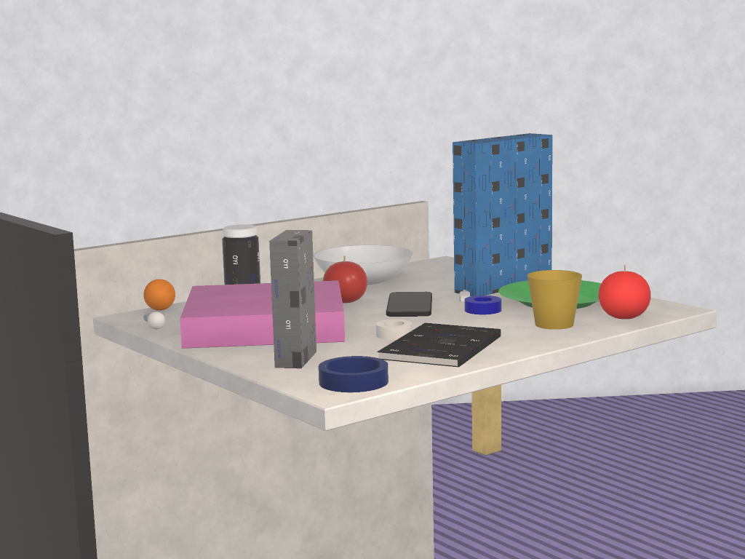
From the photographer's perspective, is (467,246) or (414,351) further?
(467,246)

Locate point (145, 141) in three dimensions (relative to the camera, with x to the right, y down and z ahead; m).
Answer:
(-0.778, -0.473, 4.263)

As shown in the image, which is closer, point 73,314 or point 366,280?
point 73,314

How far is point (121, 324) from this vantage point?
205.0 centimetres

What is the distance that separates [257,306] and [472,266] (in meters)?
0.429

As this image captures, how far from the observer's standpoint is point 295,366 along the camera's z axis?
1.761 m

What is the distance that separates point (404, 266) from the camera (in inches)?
90.67

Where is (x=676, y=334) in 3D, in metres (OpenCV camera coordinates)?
(0.485, 0.088, 1.984)

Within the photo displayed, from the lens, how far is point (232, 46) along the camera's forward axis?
4220 millimetres

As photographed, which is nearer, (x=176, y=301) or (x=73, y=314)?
(x=73, y=314)

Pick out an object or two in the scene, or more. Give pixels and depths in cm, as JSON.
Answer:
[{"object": "phone", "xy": [409, 304], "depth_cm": 210.1}]

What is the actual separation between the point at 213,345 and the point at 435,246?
257.6 cm

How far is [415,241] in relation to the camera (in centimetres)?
260.1

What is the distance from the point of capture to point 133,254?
7.242ft

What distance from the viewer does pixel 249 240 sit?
2.177 metres

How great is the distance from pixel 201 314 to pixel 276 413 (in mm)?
598

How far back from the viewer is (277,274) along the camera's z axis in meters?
1.738

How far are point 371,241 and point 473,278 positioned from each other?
1.322 feet
